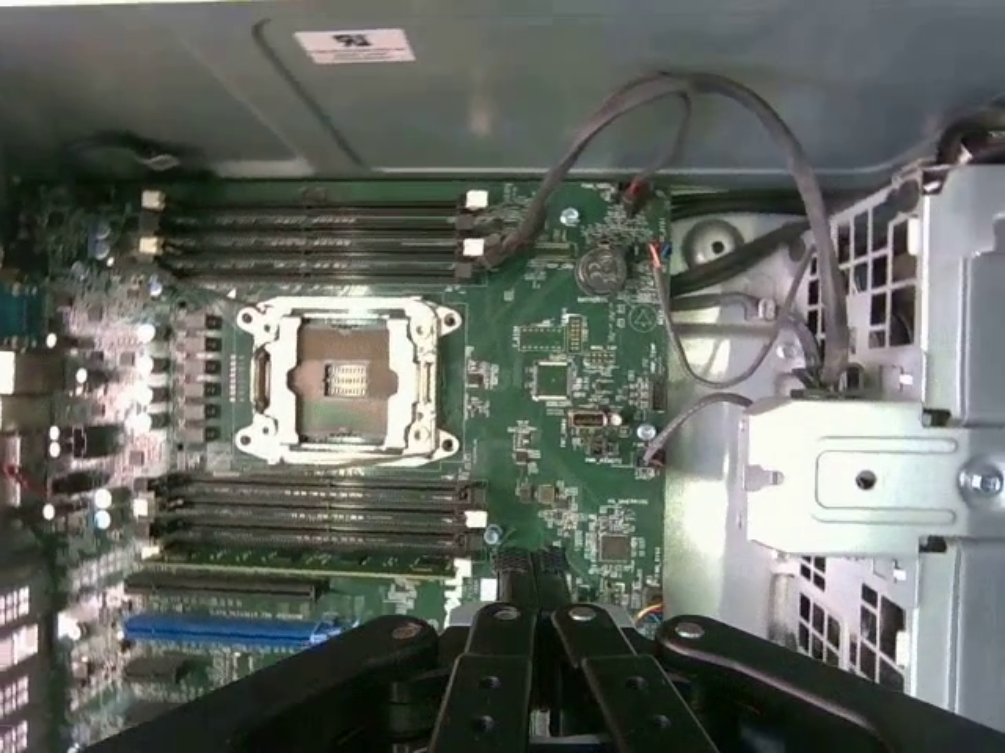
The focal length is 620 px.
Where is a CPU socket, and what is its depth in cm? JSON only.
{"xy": [343, 367], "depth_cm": 27.9}
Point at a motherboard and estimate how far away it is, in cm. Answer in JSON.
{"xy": [288, 422], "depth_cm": 27.7}
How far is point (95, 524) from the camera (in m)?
0.290
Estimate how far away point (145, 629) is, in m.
0.280
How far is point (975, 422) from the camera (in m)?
0.188
